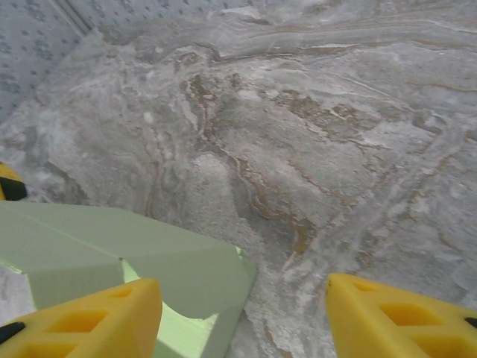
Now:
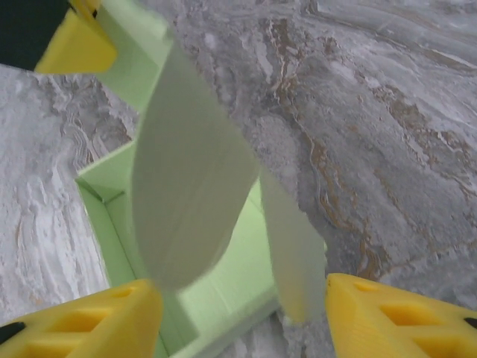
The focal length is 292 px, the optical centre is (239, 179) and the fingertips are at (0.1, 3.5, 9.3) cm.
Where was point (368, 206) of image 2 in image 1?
[289, 192]
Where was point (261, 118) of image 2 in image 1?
[196, 159]
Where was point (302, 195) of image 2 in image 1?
[238, 204]
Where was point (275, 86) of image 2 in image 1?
[201, 130]
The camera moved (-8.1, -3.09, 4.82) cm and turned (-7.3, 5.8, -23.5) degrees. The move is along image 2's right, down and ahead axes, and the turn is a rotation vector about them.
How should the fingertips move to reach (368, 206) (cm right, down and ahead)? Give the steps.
Same point in image 1: (289, 192)
Lens distortion: small
Corrected for the turn = (289, 192) rotated by (7.3, -5.8, 23.5) degrees = (258, 169)
Disparity in x = 258 - 368 = -110 px
Pixels from centre = 258 - 239 = 19 px
Depth = (focal length × move right - pixels from centre × move ahead) / disparity = (292 × (-8.1) - 19 × 4.82) / (-110) = (-2365.2 - 91.58) / (-110) = -2456.78 / (-110) = 22.3 cm
Right of the camera = (x - centre x) × depth / focal length = (368 - 239) × 22.3 / 292 = 9.9 cm
Down from the camera = (y - centre y) × depth / focal length = (206 - 179) × 22.3 / 292 = 2.1 cm
From the fingertips = (right, down, depth) - fingertips = (9.9, 2.1, 22.3) - (0.1, 3.5, 9.3) = (9.8, -1.4, 13.0) cm
Is that point where the fingertips would close? no
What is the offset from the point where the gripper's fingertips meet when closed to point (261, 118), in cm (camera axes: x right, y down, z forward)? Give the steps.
Same point in image 1: (196, 159)
Lens distortion: small
Corrected for the turn = (196, 159) rotated by (7.3, -5.8, 23.5) degrees = (185, 99)
Disparity in x = 185 - 261 = -76 px
Pixels from centre = 185 - 239 = -54 px
Depth = (focal length × move right - pixels from centre × move ahead) / disparity = (292 × (-8.1) - (-54) × 4.82) / (-76) = (-2365.2 - (-260.28)) / (-76) = -2104.92 / (-76) = 27.7 cm
Right of the camera = (x - centre x) × depth / focal length = (261 - 239) × 27.7 / 292 = 2.1 cm
Down from the camera = (y - centre y) × depth / focal length = (118 - 179) × 27.7 / 292 = -5.8 cm
From the fingertips = (right, down, depth) - fingertips = (2.1, -5.8, 27.7) - (0.1, 3.5, 9.3) = (2.0, -9.3, 18.4) cm
Is that point where the fingertips would close? no
